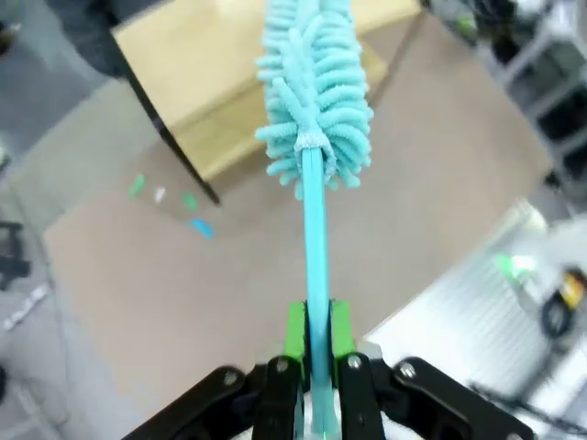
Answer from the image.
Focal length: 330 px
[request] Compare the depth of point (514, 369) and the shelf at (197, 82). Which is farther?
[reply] point (514, 369)
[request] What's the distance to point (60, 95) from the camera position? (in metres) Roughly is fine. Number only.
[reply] 1.67
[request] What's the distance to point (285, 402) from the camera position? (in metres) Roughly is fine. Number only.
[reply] 0.09
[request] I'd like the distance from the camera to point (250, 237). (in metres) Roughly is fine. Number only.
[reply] 0.66
